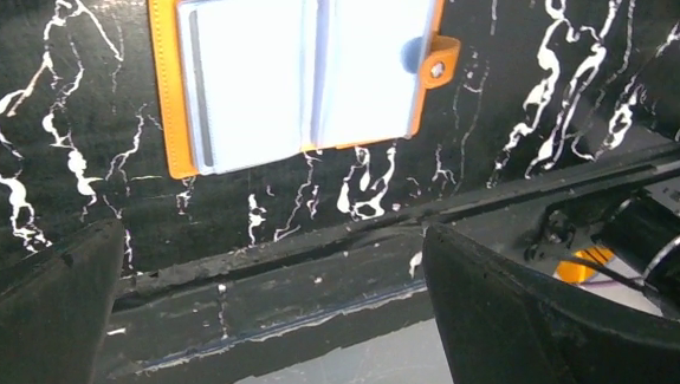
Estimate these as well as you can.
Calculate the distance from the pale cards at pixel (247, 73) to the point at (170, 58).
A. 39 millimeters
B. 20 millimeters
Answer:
A
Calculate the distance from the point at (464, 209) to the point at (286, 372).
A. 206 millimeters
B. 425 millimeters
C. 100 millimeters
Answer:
A
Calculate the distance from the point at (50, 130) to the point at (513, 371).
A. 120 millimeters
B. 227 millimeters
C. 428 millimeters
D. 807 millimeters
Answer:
B
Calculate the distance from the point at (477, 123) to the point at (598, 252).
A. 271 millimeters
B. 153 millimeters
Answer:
A
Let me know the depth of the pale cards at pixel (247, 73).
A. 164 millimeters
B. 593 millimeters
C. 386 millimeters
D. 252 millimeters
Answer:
D
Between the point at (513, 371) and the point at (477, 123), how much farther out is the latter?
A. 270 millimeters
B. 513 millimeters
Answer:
A
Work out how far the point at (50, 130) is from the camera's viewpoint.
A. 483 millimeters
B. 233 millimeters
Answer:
B
